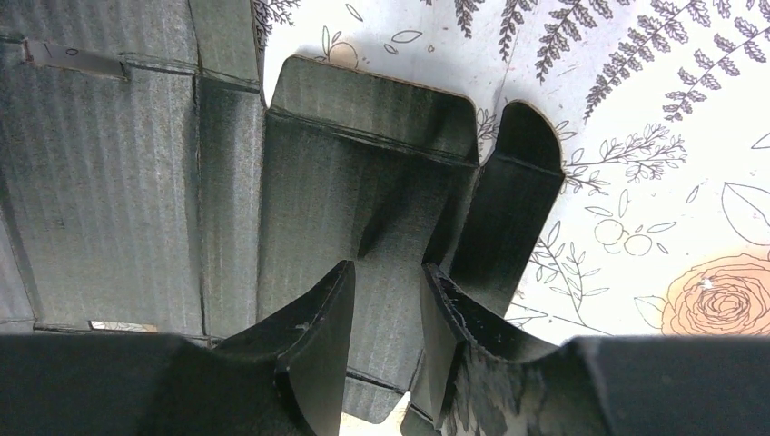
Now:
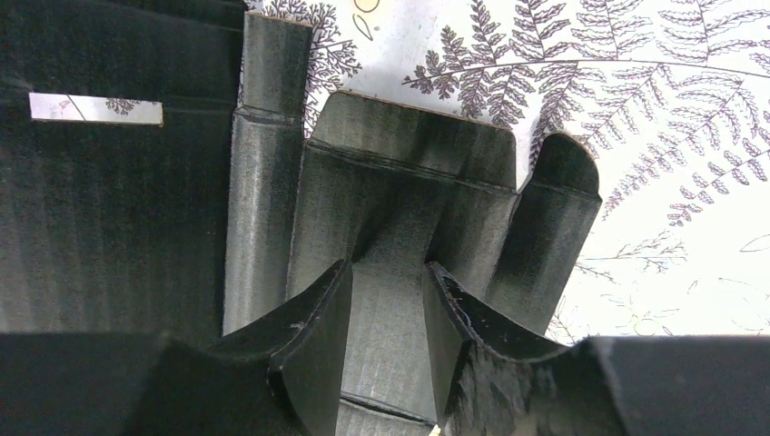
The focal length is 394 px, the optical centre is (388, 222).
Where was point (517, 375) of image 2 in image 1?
on the gripper
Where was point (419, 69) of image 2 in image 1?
out of view
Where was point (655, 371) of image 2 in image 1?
on the gripper
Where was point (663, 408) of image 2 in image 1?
on the gripper
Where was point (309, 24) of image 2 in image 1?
out of view
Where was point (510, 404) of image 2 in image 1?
on the gripper
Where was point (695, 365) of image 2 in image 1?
on the gripper
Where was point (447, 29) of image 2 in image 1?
out of view
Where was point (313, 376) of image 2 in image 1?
on the gripper
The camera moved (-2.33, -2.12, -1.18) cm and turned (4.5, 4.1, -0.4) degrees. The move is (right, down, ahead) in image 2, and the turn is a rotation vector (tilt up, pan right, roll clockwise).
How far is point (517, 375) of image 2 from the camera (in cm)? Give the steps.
Same point in image 1: it moves with the camera, so can't triangulate
Depth ≈ 4.6 cm
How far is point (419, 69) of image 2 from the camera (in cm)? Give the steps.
Same point in image 1: out of view, so can't triangulate
Depth ≈ 12.9 cm
